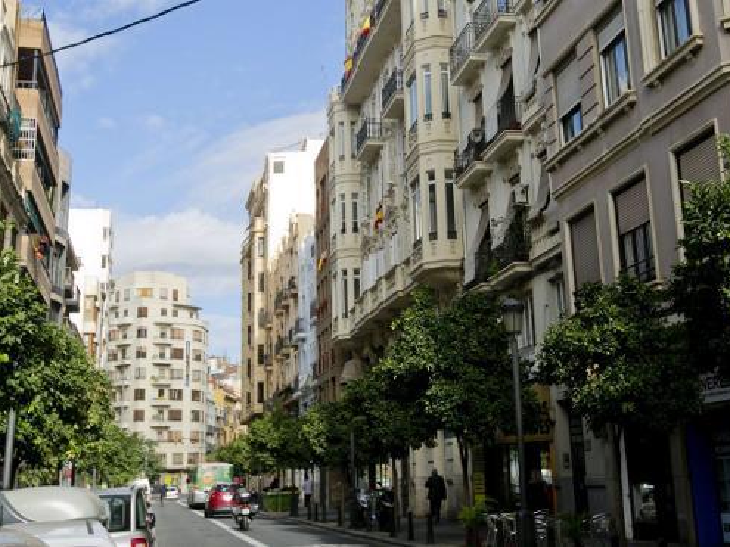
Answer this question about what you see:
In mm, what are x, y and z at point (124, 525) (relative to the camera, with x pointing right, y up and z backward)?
(-3162, -3319, -11527)

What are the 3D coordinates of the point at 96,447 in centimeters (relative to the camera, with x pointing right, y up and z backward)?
(-1040, -674, -3390)

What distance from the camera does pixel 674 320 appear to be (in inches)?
684

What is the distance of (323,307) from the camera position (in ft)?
194

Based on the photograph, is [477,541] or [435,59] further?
[435,59]

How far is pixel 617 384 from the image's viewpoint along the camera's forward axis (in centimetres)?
1376

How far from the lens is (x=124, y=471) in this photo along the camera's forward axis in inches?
2897

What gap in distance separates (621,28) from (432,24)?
625 inches

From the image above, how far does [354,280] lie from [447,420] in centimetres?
2707

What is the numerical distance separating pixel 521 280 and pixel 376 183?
60.2 ft

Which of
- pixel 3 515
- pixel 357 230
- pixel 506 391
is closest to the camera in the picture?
pixel 3 515

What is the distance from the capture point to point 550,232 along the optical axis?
80.2 ft

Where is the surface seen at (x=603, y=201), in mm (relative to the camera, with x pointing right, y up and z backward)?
(5372, 1626, -20097)

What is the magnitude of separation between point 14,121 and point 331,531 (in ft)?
63.4

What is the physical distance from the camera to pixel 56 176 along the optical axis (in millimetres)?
47584

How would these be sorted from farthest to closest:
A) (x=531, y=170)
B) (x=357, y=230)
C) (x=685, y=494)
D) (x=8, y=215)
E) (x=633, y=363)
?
1. (x=357, y=230)
2. (x=8, y=215)
3. (x=531, y=170)
4. (x=685, y=494)
5. (x=633, y=363)

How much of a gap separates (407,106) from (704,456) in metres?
22.0

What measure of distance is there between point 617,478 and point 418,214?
2092 centimetres

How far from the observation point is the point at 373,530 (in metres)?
29.5

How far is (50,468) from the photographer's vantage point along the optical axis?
82.5 ft

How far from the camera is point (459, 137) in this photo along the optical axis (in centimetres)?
3305

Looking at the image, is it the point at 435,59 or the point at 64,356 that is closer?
the point at 64,356

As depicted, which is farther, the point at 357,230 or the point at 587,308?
the point at 357,230
